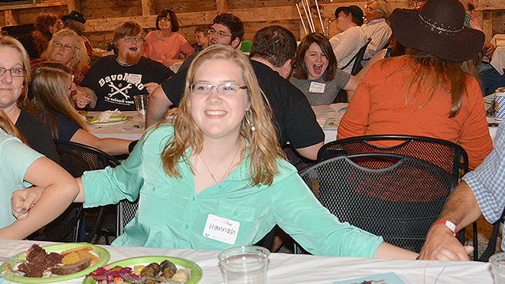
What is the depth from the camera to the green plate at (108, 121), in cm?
465.6
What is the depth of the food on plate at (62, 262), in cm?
177.1
